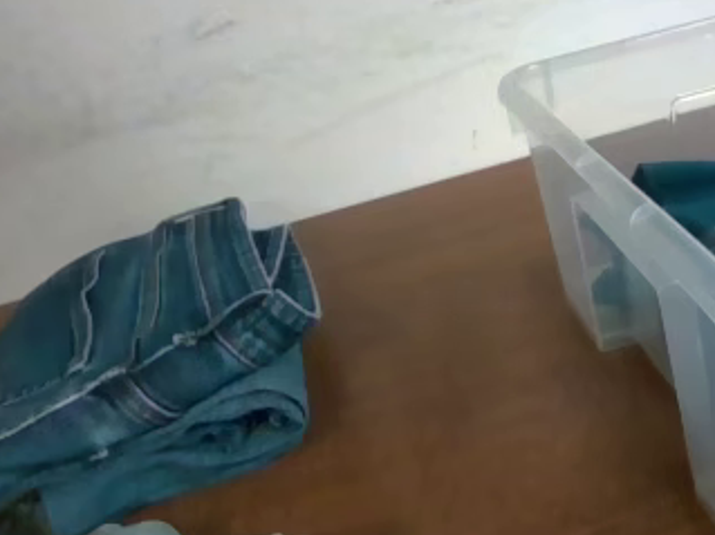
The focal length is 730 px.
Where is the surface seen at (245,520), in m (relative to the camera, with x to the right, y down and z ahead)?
(-0.052, 0.119, 0.346)

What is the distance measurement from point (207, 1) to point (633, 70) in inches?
12.85

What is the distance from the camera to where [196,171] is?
0.61m

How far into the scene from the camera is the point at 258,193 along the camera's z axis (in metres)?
0.62

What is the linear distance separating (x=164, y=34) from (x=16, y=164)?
0.16m

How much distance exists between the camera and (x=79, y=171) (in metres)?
0.60

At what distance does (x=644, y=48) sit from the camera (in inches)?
14.43

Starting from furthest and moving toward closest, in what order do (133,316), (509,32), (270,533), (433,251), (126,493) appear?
(509,32), (433,251), (133,316), (126,493), (270,533)

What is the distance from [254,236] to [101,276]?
104mm

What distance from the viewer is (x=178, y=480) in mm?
370

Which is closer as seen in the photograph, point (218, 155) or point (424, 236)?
point (424, 236)

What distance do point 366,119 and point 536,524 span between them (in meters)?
0.39

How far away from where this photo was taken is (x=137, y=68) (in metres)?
0.57

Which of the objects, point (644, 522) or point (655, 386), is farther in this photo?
point (655, 386)

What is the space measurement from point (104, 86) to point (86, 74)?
1.5 cm

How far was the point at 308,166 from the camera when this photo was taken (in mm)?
617

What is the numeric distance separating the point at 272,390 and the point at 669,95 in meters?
0.26

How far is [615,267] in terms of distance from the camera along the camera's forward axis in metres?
0.35

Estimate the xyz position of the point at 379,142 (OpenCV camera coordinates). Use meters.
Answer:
(0.020, -0.106, 0.614)

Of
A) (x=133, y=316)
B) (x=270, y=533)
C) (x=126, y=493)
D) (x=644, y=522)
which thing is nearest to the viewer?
(x=644, y=522)

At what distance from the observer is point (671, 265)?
0.661 feet

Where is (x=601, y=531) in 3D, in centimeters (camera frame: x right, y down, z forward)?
(9.8, 10.6, 28.5)

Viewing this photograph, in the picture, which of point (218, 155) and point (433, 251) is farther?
point (218, 155)
